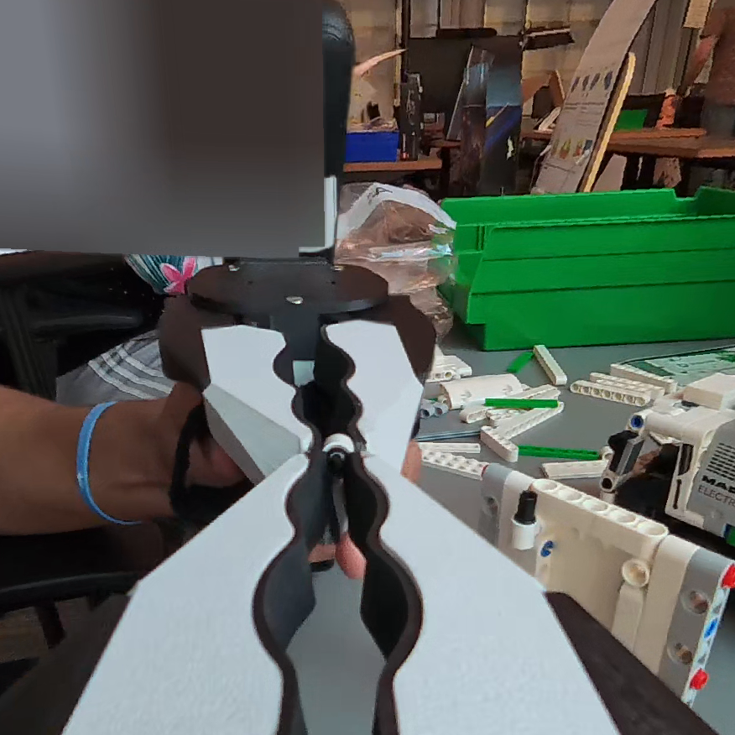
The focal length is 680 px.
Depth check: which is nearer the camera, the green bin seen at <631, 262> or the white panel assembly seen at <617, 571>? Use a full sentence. Out of the green bin seen at <631, 262> and the white panel assembly seen at <617, 571>, closest to the camera is the white panel assembly.
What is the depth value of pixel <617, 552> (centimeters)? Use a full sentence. The camera is separated from pixel <617, 552> by 17.4 cm.
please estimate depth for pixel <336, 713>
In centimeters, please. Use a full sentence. Pixel <336, 713> has a depth from the camera of 21.4 cm.
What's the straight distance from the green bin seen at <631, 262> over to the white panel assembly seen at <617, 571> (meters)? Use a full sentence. The distance from the green bin seen at <631, 262> to the white panel assembly seen at <617, 571> is 0.461 m.
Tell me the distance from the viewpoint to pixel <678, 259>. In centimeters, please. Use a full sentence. In this image, the depth of pixel <678, 259> is roughly 59.4 cm.
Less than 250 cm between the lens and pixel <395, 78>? No.
